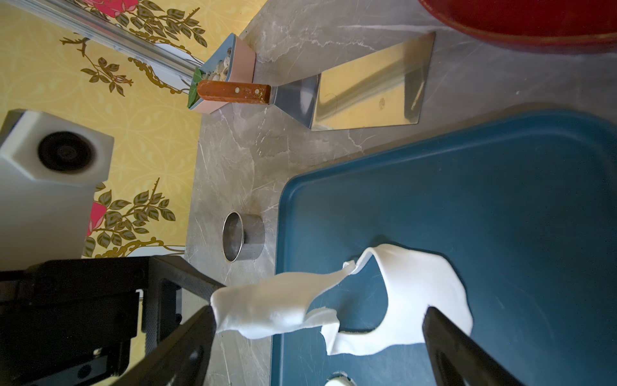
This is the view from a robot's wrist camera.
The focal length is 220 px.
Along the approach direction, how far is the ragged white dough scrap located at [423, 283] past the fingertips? The ragged white dough scrap located at [423, 283] is 46 millimetres ahead.
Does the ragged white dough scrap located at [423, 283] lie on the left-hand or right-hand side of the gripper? Right!
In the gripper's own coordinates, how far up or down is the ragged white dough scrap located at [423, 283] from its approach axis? The TCP, moving up or down in the gripper's frame to center on the ragged white dough scrap located at [423, 283], needs to go 29 millimetres down.
